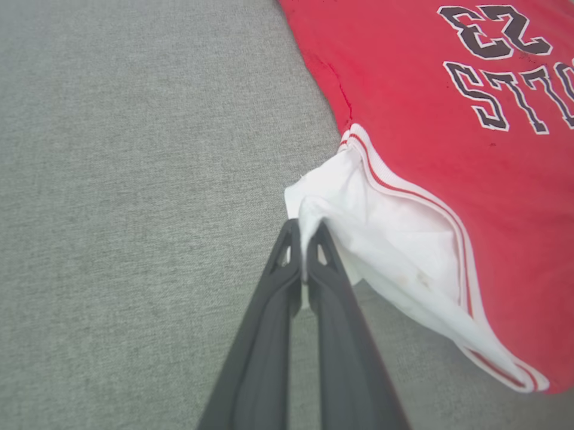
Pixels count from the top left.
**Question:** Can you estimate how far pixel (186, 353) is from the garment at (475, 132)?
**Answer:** They're about 21.5 cm apart.

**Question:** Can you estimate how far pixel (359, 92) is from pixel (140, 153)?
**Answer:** They're about 14.6 cm apart.

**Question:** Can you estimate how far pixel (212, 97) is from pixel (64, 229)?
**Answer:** They're about 11.6 cm apart.

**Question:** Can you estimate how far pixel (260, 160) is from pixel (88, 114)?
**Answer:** They're about 11.8 cm apart.

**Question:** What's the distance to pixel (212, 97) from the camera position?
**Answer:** Around 20.1 cm.

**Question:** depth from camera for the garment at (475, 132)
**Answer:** Close to 18.3 cm.

